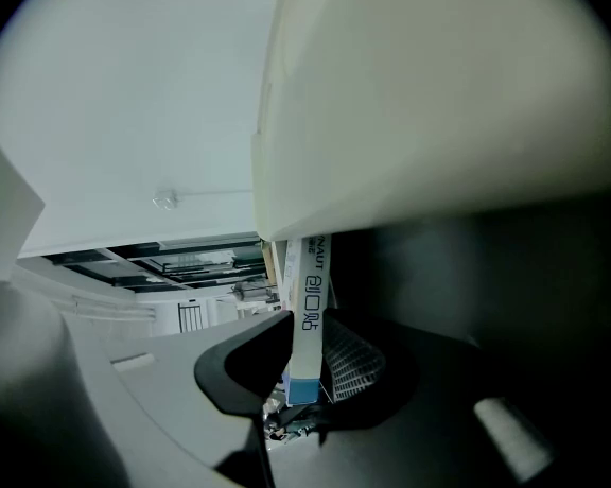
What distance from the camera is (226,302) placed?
4.587 meters

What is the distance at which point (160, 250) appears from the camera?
60.66 inches

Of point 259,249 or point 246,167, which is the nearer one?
point 246,167

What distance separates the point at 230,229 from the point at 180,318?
16.309 ft

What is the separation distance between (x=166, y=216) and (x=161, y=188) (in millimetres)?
223

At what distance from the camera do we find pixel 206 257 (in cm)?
204.9

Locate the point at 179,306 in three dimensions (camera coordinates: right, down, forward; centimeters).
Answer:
(-379.1, 193.6, 400.9)

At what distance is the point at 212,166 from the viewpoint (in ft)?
1.683

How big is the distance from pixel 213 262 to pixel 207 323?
3098mm

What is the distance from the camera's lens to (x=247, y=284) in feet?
11.057

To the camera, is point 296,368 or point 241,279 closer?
point 296,368

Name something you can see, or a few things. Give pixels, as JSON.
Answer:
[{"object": "lid", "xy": [443, 103]}]

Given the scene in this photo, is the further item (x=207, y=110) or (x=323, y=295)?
(x=207, y=110)

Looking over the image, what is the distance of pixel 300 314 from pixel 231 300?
5.144 metres

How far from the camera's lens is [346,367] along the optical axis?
2.97 inches

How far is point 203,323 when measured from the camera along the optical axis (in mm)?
4049

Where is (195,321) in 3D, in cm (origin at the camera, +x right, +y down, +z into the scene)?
(-322.3, 234.6, 398.7)

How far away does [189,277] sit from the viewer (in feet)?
9.115
